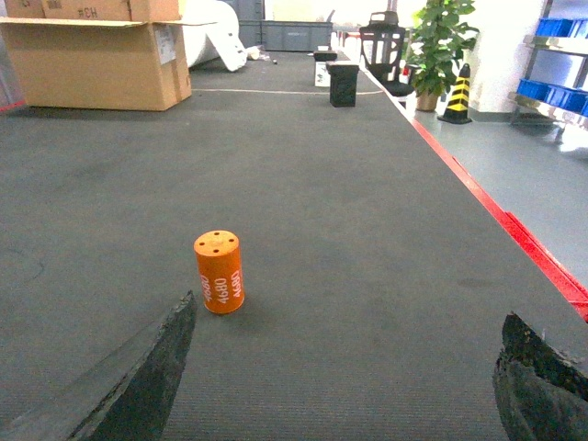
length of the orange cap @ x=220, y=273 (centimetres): 9
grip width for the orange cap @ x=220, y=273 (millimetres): 43
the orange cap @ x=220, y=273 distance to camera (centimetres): 37
